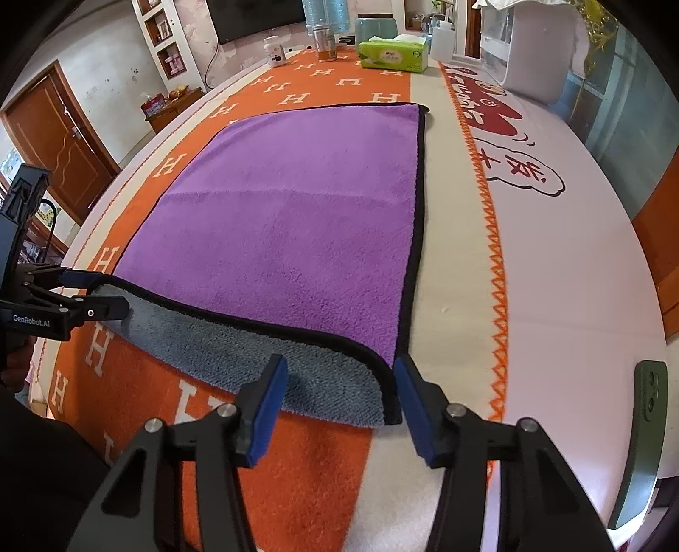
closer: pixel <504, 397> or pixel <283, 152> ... pixel <504, 397>
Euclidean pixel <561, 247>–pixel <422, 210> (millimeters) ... 131
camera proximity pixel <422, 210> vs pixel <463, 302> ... pixel <463, 302>
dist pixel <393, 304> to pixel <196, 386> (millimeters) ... 137
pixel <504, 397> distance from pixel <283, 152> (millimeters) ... 285
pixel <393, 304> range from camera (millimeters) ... 150
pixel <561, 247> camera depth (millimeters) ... 160
